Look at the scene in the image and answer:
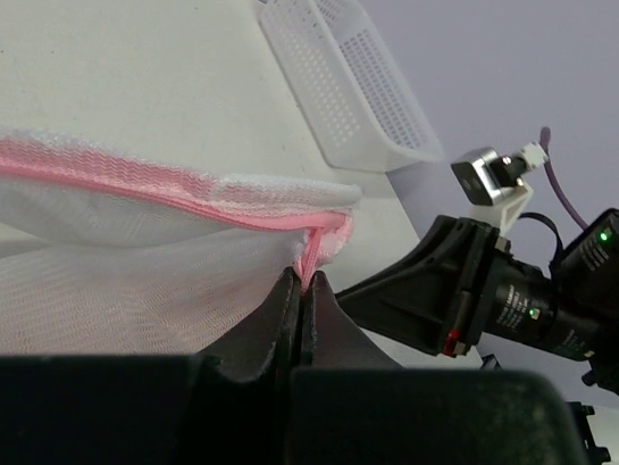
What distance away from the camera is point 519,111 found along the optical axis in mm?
711

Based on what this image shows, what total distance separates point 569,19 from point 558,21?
0.051ft

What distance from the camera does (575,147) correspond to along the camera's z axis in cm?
67.5

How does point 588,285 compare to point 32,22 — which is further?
point 32,22

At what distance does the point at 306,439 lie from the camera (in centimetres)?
3.1

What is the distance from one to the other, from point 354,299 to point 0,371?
11.24 inches

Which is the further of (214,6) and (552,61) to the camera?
(552,61)

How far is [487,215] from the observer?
1.057 feet

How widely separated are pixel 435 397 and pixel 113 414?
0.02 metres

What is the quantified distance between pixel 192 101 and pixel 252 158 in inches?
3.42

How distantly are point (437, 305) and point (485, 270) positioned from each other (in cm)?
4.0

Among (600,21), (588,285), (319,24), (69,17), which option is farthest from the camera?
(600,21)

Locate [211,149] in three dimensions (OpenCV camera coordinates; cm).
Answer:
(-9.9, -8.4, 45.2)

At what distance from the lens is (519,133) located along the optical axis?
716 millimetres

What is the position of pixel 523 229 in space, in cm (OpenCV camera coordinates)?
(35.8, -0.6, 73.1)

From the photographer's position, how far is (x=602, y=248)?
0.28 metres

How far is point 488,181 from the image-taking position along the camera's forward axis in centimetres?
31.2

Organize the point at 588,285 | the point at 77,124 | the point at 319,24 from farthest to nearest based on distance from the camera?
1. the point at 319,24
2. the point at 77,124
3. the point at 588,285

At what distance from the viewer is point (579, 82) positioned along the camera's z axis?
2.168 feet

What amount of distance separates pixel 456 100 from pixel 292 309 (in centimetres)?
74.8

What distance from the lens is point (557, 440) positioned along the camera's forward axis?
0.03 metres

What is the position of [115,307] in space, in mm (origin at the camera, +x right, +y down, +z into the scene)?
(-116, 45, 269)

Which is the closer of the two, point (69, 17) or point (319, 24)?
point (69, 17)
